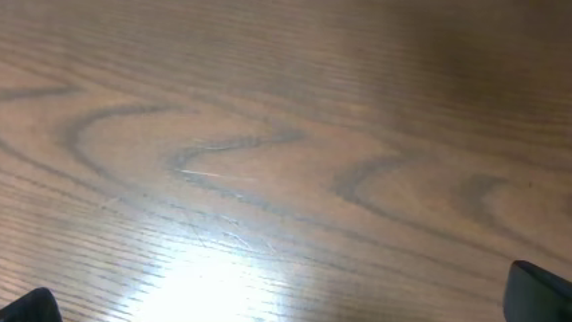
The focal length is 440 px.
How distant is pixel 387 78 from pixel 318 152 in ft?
0.265

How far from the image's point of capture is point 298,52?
35.4cm

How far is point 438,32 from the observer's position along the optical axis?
13.70 inches

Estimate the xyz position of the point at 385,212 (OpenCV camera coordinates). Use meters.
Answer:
(0.077, 0.040, 0.344)

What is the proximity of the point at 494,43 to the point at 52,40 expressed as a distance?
0.369 metres

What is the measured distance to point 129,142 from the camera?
360mm

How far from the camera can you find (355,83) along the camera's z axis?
350 mm

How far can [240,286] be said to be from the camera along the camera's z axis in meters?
0.349

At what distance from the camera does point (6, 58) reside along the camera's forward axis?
370 mm

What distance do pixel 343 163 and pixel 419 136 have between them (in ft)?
0.207

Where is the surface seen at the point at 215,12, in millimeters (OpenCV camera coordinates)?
(-60, -124, 360)

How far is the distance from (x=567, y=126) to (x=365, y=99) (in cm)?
15.5

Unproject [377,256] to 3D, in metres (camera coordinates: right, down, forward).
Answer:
(0.071, 0.074, 0.343)

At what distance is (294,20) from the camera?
0.355 metres

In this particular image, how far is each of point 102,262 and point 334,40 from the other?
264 mm

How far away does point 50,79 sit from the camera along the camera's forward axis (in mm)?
366

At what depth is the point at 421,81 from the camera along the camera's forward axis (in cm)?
34.7

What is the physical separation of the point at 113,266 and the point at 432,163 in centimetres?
27.1
